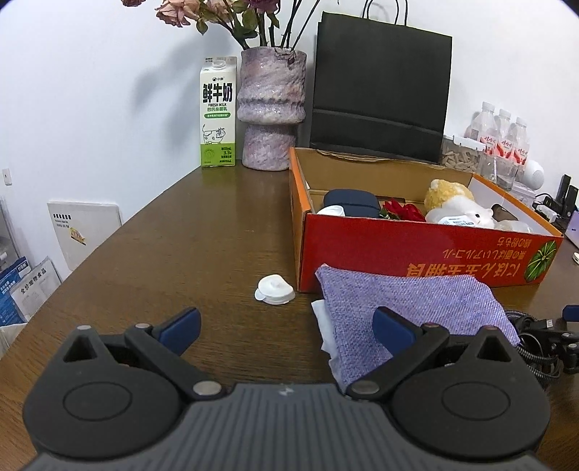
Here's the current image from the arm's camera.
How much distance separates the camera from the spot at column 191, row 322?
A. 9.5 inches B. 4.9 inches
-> B
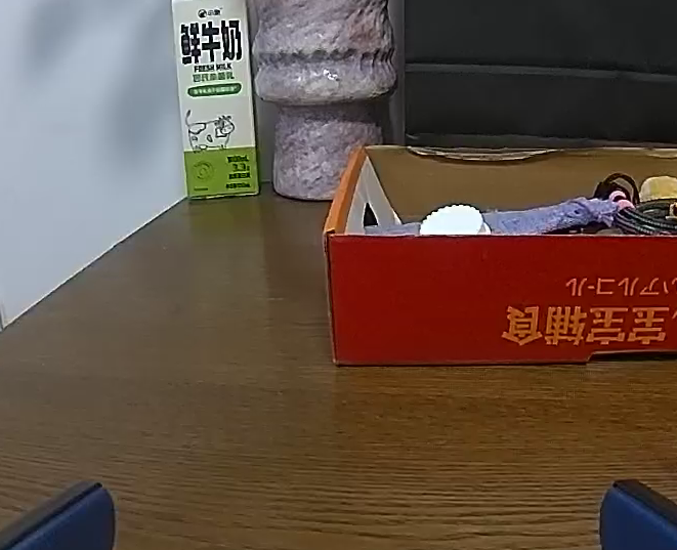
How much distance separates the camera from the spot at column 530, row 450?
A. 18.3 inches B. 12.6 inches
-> B
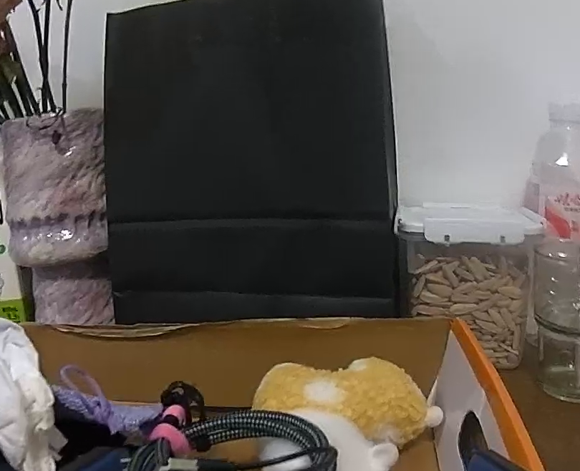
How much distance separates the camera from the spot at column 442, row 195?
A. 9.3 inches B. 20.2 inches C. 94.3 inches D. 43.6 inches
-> B
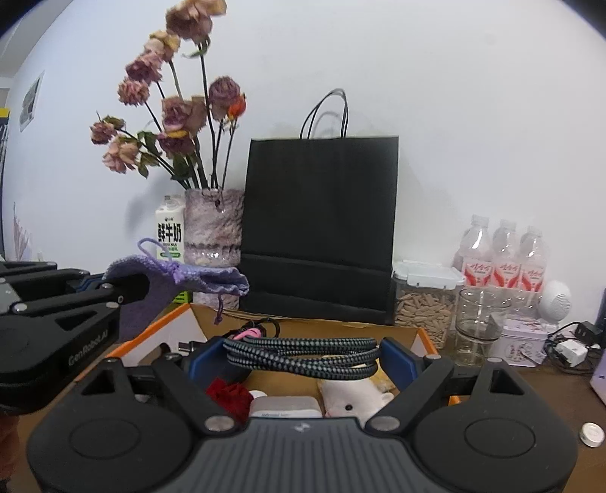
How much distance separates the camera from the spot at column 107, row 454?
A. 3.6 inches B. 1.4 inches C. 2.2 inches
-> B
